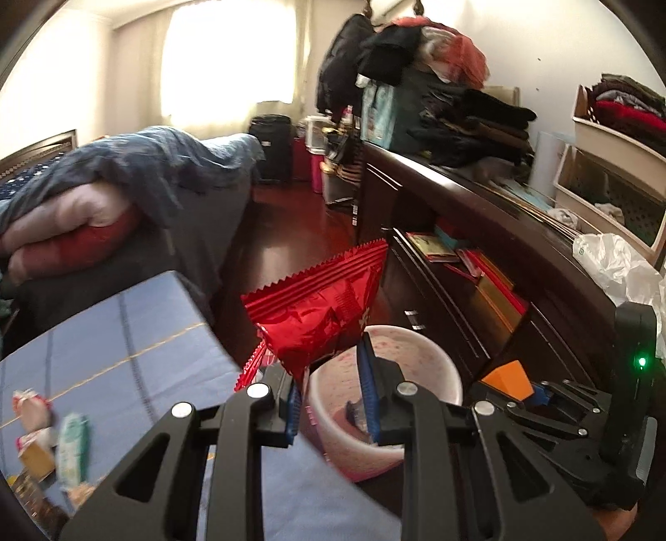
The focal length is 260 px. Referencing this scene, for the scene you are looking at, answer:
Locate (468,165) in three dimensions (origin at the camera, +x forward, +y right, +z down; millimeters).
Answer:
(518, 325, -271)

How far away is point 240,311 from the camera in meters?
1.02

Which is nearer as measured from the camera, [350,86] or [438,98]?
[438,98]

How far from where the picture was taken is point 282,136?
227.5 centimetres

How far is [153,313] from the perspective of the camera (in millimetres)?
288

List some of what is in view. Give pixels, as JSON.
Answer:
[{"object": "window", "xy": [229, 54]}]

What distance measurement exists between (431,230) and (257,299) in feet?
3.07

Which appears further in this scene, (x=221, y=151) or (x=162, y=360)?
(x=221, y=151)

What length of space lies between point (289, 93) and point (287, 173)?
964mm

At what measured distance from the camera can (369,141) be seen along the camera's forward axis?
3.508ft

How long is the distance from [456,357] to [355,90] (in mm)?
1370

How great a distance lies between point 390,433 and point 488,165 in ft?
2.26

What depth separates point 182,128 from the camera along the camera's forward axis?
2176 mm

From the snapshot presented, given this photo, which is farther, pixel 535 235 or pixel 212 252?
pixel 212 252

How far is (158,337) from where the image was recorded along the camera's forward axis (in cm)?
25.6

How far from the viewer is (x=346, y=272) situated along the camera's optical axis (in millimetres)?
93

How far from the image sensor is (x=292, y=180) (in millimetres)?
2599

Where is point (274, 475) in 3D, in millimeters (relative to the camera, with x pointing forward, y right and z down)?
(155, -48, 159)
